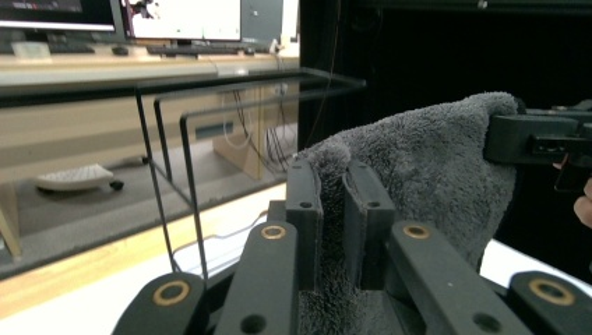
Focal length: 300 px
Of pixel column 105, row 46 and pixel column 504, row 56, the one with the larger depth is pixel column 105, row 46.
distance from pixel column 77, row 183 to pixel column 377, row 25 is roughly 1.70 m
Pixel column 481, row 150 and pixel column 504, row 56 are 1.16 m apart.
